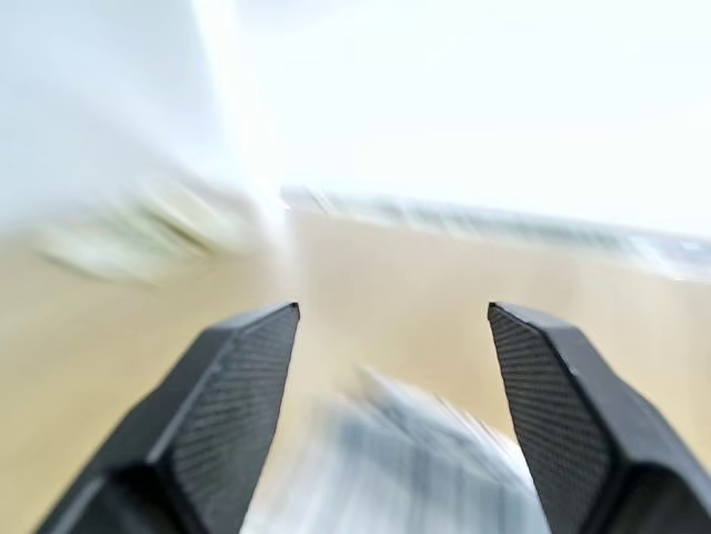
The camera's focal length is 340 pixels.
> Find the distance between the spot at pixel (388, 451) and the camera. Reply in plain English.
The distance between the camera and the spot at pixel (388, 451) comes out to 202 millimeters.
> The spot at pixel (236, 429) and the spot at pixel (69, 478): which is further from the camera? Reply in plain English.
Of the spot at pixel (236, 429) and the spot at pixel (69, 478), the more distant from the viewpoint is the spot at pixel (69, 478).
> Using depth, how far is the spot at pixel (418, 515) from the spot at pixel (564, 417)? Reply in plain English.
distance from the spot at pixel (418, 515) to the spot at pixel (564, 417) is roughly 148 millimeters
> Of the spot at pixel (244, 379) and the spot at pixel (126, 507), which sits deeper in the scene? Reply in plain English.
Depth comparison of the spot at pixel (244, 379) and the spot at pixel (126, 507): the farther is the spot at pixel (244, 379).
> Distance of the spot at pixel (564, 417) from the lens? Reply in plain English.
From the lens, the spot at pixel (564, 417) is about 62 millimeters away.
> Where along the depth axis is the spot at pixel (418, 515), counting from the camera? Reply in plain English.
The spot at pixel (418, 515) appears at a camera distance of 176 millimeters.
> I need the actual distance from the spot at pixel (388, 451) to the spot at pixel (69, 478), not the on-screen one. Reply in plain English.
The vector from the spot at pixel (388, 451) to the spot at pixel (69, 478) has a length of 186 millimeters.
